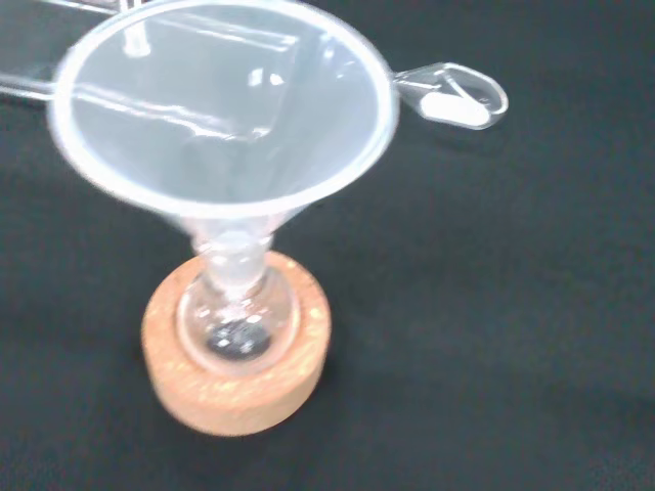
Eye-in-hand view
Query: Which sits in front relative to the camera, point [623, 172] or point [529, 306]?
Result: Point [529, 306]
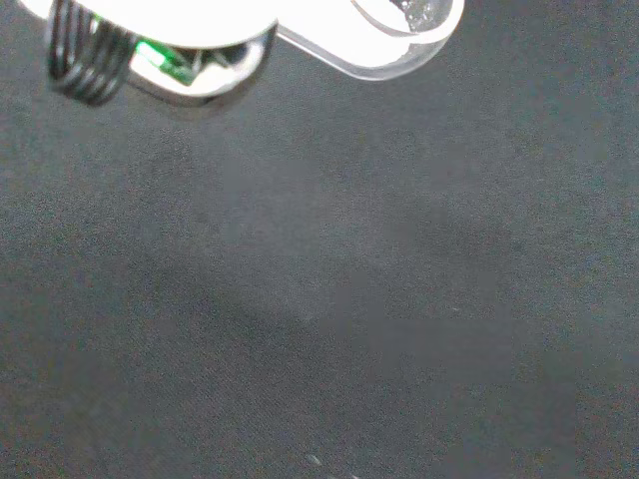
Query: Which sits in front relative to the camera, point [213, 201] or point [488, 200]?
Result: Point [213, 201]
